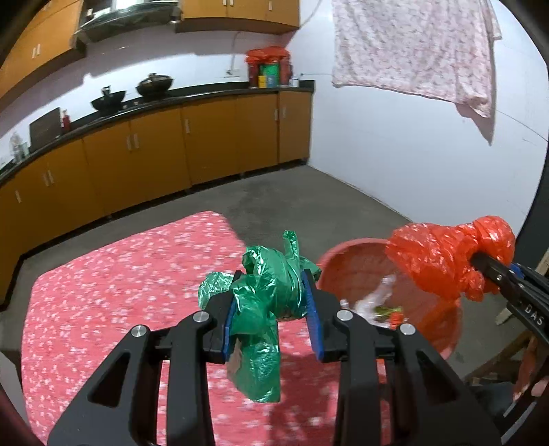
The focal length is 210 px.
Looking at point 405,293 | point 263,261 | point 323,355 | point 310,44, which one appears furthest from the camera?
point 310,44

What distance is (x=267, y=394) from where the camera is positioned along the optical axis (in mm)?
81

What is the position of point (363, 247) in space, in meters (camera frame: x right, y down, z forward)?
(0.173, 0.048, 0.384)

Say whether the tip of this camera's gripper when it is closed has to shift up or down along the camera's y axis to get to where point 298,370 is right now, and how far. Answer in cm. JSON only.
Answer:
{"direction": "down", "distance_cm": 13.1}

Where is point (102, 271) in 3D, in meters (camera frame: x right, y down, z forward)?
(-0.333, 0.095, 0.301)

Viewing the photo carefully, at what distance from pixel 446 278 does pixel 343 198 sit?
4.876 feet

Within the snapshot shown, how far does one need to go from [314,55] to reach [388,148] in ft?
3.530

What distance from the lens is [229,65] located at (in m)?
1.611

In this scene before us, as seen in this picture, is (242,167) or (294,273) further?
(242,167)

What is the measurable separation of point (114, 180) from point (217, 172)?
0.822 metres

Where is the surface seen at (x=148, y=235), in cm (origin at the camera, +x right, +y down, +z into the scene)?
(-26.6, 2.8, 39.4)

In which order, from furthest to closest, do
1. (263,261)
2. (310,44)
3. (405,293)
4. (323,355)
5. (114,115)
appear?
(310,44)
(114,115)
(405,293)
(263,261)
(323,355)

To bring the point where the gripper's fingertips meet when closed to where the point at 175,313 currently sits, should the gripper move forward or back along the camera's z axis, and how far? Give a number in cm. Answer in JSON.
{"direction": "forward", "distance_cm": 12.4}

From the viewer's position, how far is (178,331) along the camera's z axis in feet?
0.208

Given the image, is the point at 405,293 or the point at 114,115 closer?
the point at 405,293

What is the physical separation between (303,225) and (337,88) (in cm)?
115.4

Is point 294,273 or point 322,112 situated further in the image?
point 322,112

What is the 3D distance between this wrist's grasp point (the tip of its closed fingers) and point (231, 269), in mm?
212

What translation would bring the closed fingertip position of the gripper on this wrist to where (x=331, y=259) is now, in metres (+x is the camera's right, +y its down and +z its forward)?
(0.097, 0.028, 0.215)

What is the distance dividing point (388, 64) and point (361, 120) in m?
0.501

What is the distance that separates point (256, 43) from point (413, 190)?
6.581ft

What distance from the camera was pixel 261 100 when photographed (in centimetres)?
147.2

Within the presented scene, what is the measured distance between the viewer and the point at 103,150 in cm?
102.5

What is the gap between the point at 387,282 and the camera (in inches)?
12.98

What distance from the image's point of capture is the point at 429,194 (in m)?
1.087

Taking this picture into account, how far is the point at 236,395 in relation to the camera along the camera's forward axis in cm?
17.0

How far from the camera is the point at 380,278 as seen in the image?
16.03 inches
